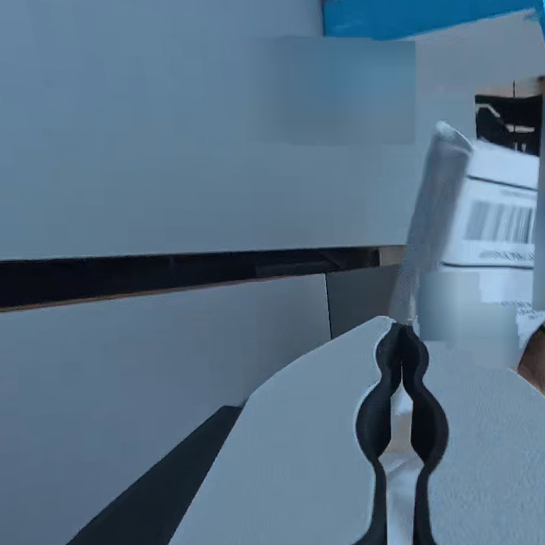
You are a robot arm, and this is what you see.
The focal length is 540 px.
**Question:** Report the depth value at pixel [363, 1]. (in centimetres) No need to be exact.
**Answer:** About 45 centimetres.

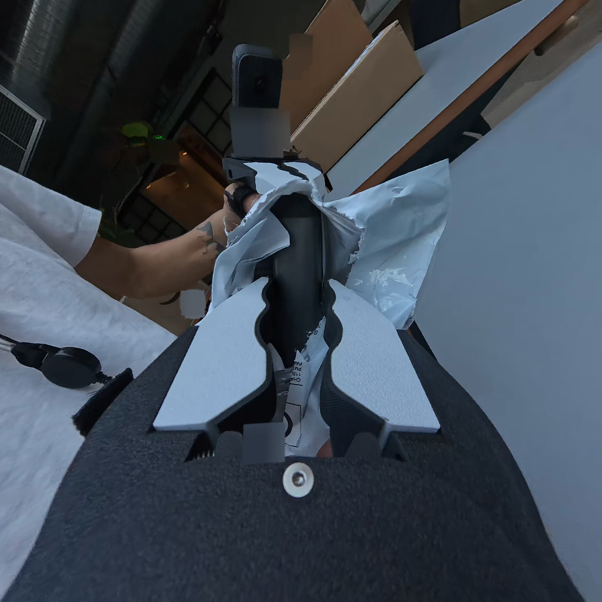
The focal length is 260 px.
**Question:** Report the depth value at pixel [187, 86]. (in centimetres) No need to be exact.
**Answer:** About 451 centimetres.

